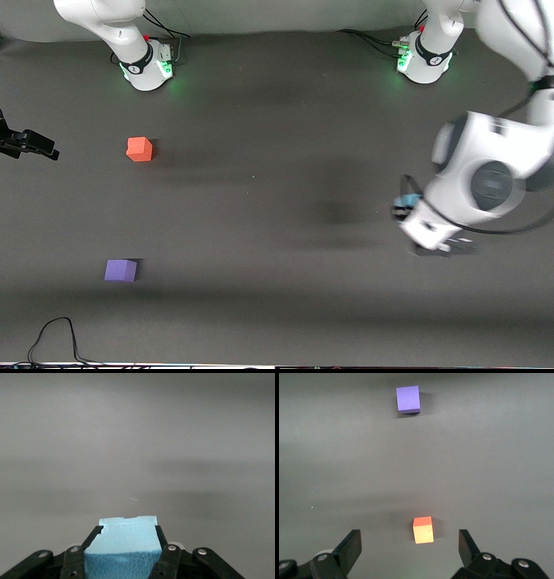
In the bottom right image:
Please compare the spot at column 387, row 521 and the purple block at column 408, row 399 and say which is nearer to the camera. purple block at column 408, row 399
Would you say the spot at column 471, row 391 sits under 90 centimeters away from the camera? yes
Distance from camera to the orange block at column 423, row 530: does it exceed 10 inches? yes
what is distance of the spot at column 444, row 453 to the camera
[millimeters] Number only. 538
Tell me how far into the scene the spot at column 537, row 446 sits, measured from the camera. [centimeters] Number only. 52.0
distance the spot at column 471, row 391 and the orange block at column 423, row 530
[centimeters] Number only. 45.4
